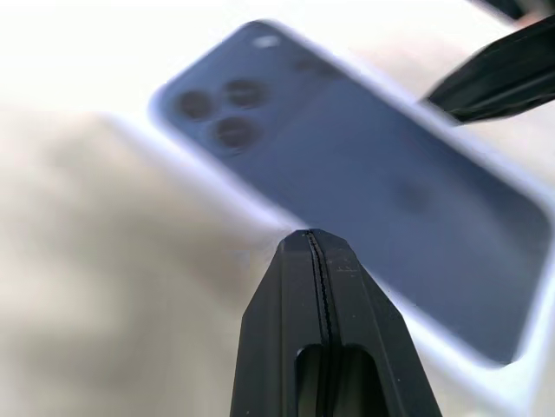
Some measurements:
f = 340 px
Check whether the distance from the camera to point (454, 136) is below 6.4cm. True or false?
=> false
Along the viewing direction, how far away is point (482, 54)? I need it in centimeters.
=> I'd say 13.4cm.
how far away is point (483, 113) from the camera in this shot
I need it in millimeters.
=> Estimated at 134mm.
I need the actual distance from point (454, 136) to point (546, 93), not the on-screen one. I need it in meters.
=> Best guess: 0.033m.
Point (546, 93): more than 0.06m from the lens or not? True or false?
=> true
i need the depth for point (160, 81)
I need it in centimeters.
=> Looks like 11.8cm.
